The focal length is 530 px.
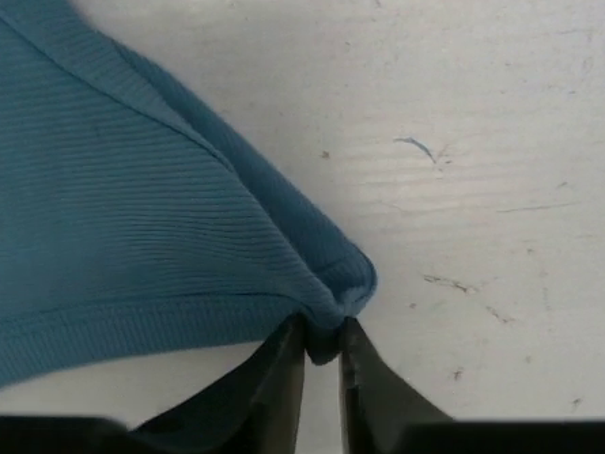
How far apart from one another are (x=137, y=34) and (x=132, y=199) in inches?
1.66

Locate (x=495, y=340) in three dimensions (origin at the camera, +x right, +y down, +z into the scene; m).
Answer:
(0.066, 0.039, 0.176)

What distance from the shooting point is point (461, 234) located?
0.162 metres

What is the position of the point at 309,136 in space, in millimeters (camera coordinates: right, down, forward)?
(2, -25, 149)

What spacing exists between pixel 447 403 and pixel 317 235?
82 mm

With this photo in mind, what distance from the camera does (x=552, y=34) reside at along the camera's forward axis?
14.3 cm

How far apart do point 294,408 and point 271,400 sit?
3.8cm

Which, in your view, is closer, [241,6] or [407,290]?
[241,6]

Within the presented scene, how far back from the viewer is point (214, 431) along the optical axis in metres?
0.071

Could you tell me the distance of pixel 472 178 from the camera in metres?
0.156

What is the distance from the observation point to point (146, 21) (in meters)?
0.138

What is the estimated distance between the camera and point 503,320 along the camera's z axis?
0.568ft

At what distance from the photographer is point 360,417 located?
78 millimetres

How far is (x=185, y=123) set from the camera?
0.144 metres

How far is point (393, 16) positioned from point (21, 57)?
9.3 centimetres

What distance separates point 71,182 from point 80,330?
46 millimetres

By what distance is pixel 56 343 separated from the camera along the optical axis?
166 millimetres

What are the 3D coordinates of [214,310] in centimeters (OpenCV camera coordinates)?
(-2.7, 2.6, 16.4)

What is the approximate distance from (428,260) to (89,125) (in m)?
0.103
